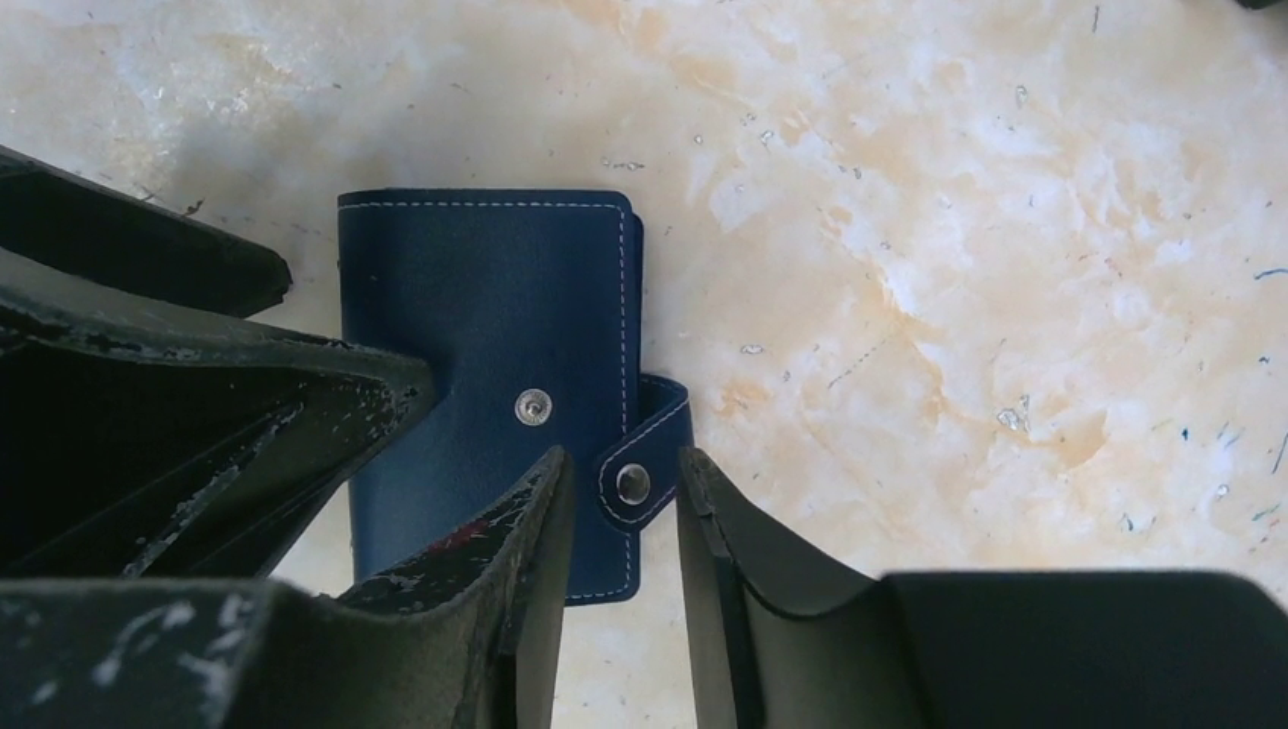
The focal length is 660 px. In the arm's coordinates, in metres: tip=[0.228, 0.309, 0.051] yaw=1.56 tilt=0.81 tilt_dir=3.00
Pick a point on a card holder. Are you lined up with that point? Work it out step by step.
Card holder: at (489, 274)
Where the gripper would land if lowered straight down: (621, 449)
Offset right in the picture ≈ -0.031 m
Offset up in the picture ≈ 0.043 m
Picture right, in the arm's axes = (cos(yaw), sin(yaw)) = (cos(1.56), sin(1.56)) = (0.011, 1.000)
Picture up, in the arm's axes = (-sin(yaw), cos(yaw)) = (-1.000, 0.011)
Move = offset right × picture right + offset up × picture up = -0.031 × (0.011, 1.000) + 0.043 × (-1.000, 0.011) = (-0.043, -0.031) m
New position = tip + move = (0.228, 0.309) + (-0.043, -0.031) = (0.185, 0.278) m
Distance to move = √((-0.043)² + (-0.031)²) = 0.053 m
Lined up (within 0.02 m)? 0.053 ≥ 0.02, so no
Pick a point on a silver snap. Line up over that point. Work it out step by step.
Silver snap: at (632, 477)
Where the gripper would land if lowered straight down: (621, 449)
Offset right in the picture ≈ 0.003 m
Offset up in the picture ≈ -0.006 m
Picture right, in the arm's axes = (cos(yaw), sin(yaw)) = (cos(1.56), sin(1.56)) = (0.011, 1.000)
Picture up, in the arm's axes = (-sin(yaw), cos(yaw)) = (-1.000, 0.011)
Move = offset right × picture right + offset up × picture up = 0.003 × (0.011, 1.000) + (-0.006) × (-1.000, 0.011) = (0.006, 0.003) m
New position = tip + move = (0.228, 0.309) + (0.006, 0.003) = (0.234, 0.312) m
Distance to move = √(0.006² + 0.003²) = 0.007 m
Lined up before the move (within 0.02 m)? 0.007 < 0.02, so yes
